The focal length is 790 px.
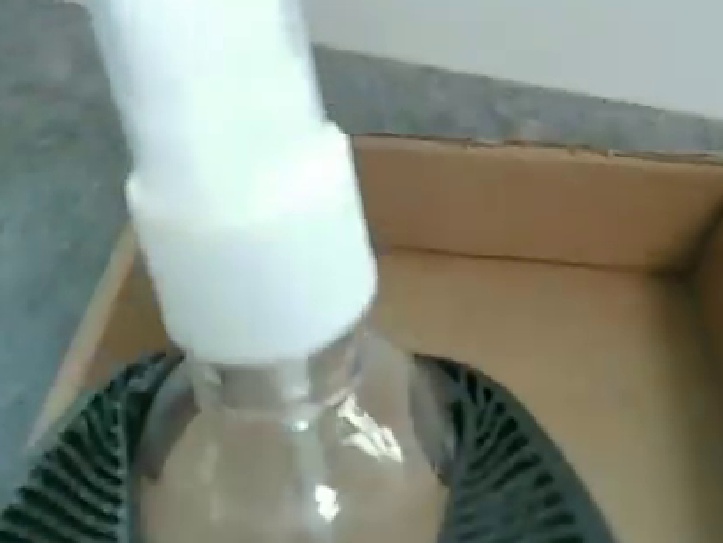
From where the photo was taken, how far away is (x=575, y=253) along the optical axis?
226 millimetres

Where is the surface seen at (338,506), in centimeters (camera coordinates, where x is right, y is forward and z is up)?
(-0.3, 9.5, -2.7)

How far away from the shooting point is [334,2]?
31.6 centimetres

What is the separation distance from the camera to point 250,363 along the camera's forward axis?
87mm

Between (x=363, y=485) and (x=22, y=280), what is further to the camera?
(x=22, y=280)

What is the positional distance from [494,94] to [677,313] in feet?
0.353

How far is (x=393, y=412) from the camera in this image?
0.101 m

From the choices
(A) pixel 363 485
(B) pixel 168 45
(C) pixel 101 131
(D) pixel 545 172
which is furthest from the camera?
(C) pixel 101 131

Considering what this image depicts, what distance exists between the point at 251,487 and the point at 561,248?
15.1 cm

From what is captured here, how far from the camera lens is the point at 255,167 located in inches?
3.05

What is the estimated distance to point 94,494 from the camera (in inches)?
3.58

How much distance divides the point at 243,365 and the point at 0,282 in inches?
6.49

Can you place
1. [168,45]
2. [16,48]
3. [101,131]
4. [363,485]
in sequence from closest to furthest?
1. [168,45]
2. [363,485]
3. [101,131]
4. [16,48]

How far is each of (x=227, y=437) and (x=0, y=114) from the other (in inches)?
8.74

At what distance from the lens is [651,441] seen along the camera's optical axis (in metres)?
0.194

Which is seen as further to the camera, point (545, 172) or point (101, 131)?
point (101, 131)

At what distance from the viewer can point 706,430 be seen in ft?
0.639

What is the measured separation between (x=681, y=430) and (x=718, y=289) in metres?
0.039

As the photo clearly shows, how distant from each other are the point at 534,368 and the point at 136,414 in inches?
4.93

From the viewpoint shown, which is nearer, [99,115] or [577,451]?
[577,451]

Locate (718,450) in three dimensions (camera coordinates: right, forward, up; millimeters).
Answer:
(82, 192, -41)

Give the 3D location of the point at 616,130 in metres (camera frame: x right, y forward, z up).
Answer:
(0.087, 0.274, 0.048)

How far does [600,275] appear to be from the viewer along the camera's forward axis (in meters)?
0.226
